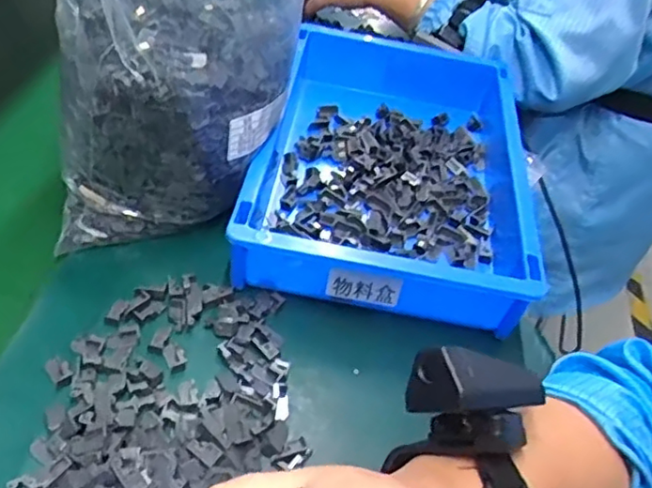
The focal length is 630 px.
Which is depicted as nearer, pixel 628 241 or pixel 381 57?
pixel 381 57

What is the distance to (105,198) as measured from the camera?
0.460 m

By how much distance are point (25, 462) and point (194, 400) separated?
0.315 feet

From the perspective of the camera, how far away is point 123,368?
15.40 inches

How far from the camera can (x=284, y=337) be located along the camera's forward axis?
17.05 inches

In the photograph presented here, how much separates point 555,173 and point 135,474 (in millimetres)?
634

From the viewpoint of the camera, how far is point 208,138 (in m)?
0.414

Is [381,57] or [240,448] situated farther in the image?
[381,57]

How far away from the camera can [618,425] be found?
1.071 feet

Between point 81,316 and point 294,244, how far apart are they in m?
0.150

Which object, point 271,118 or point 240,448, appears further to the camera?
point 271,118

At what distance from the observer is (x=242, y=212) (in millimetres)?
433

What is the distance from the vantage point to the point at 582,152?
2.498 ft

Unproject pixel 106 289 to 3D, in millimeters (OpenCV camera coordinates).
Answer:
(-155, 32, 443)

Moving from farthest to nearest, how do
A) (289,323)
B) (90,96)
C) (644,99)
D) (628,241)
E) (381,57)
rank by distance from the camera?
(628,241) > (644,99) > (381,57) > (289,323) > (90,96)

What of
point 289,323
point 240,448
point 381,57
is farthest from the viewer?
point 381,57

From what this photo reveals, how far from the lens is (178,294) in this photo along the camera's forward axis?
1.451 feet

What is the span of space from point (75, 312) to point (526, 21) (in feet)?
1.659

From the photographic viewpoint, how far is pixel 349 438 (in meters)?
0.388

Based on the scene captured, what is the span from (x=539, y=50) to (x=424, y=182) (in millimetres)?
215

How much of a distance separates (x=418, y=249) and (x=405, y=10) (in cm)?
35.8

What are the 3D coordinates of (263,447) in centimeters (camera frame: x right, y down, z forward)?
(-3.7, 11.9, 37.0)

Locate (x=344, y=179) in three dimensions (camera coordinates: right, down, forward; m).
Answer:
(0.016, -0.055, 0.535)
